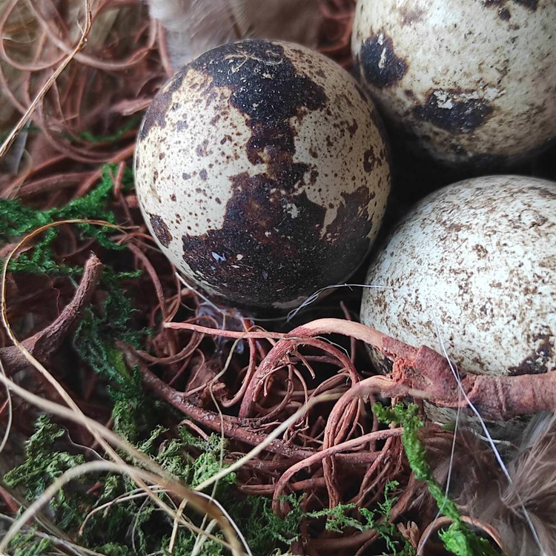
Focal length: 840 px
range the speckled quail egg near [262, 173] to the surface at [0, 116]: 4.6 centimetres
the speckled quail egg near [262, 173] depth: 8.2 centimetres
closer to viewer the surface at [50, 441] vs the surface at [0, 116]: the surface at [50, 441]
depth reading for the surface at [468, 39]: 8.5 centimetres
